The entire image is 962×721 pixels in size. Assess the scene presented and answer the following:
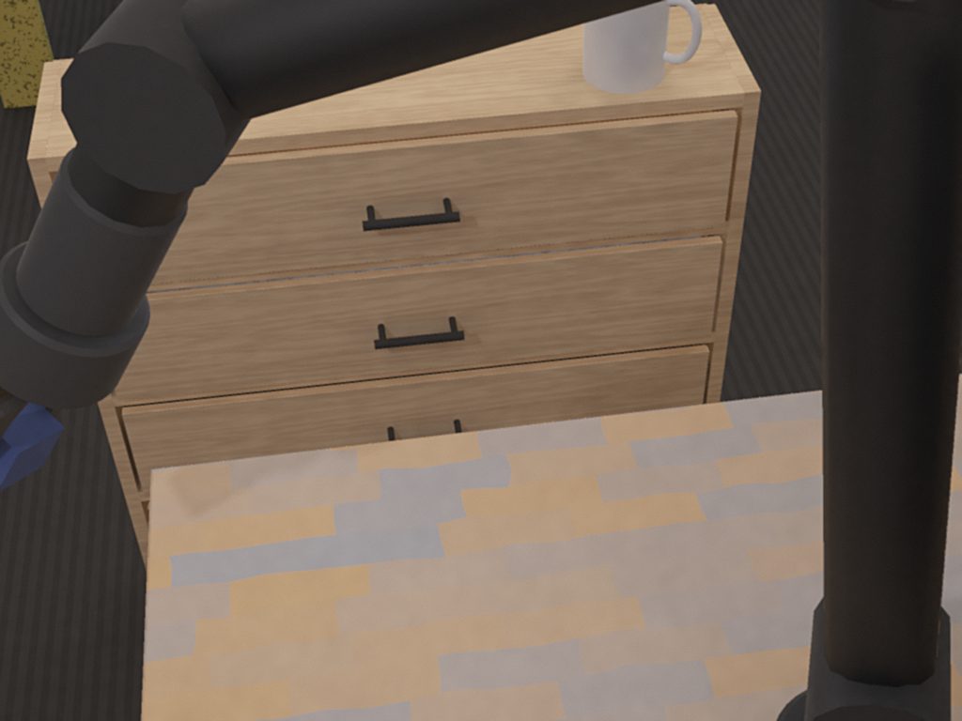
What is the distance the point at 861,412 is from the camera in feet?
1.925

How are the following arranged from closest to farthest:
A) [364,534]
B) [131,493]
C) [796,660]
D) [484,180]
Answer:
[796,660] < [364,534] < [484,180] < [131,493]

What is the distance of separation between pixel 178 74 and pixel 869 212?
276mm

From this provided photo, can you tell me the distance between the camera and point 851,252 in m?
0.536

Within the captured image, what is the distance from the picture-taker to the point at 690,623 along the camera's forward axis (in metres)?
0.900

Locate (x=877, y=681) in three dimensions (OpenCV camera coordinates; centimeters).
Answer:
(19.9, 16.0, 70.0)

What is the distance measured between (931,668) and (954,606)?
8.34 inches

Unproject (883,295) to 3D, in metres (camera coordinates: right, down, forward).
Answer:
(0.155, -0.025, 0.541)

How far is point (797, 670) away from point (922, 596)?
0.746 feet

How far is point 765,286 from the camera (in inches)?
99.38

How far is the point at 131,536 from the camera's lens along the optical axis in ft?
6.966

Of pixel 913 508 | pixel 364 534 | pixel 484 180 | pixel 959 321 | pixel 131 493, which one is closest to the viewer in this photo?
pixel 959 321

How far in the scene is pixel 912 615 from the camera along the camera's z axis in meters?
0.667

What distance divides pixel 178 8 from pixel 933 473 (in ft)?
1.238

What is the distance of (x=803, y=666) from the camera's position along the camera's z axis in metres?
0.874

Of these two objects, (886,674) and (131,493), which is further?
(131,493)

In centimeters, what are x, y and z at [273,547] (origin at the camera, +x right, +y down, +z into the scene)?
(-14.1, 12.8, 95.3)

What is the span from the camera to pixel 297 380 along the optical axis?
161.7 centimetres

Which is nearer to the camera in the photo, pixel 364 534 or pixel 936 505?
pixel 936 505

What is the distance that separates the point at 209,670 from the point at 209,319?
0.711 m

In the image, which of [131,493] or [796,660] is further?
[131,493]

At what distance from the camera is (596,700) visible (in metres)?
0.859

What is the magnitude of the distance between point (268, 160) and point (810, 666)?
33.41 inches
